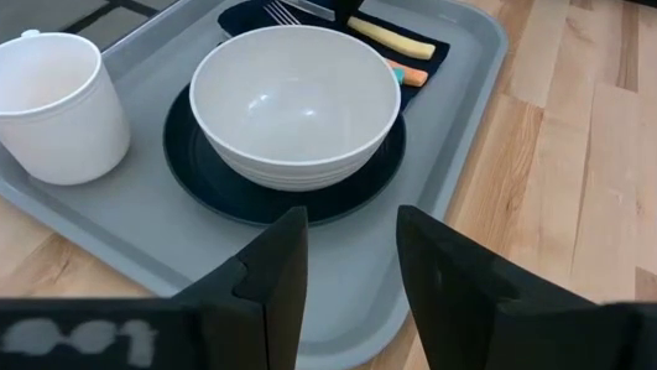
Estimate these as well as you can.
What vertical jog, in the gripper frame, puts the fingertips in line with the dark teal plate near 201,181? down: 0.067 m
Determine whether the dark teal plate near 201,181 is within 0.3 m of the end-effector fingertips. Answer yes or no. yes
